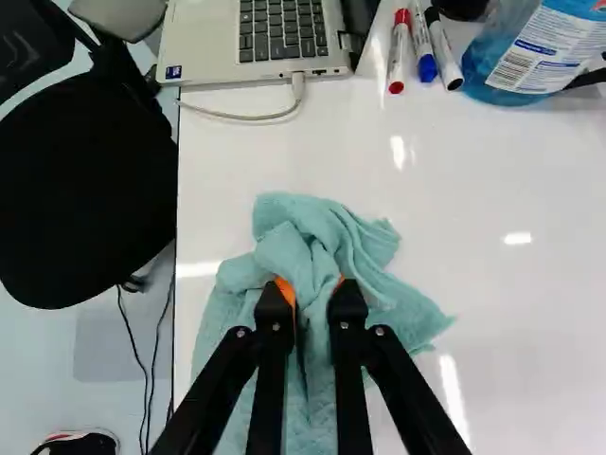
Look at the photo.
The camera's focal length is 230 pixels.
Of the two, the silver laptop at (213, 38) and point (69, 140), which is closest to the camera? The silver laptop at (213, 38)
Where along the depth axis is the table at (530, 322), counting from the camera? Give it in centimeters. Roughly 19.4 centimetres
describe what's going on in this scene a black gripper with orange bits at its tips is over a crumpled teal cloth on a shiny white table. a laptop with a cable plugged in, some markers and a bottle of blue liquid sit toward the far side. off to the left there's a black chair, some cables and part of a shoe on the floor.
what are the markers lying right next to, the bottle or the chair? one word bottle
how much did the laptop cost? can't tell from a photo
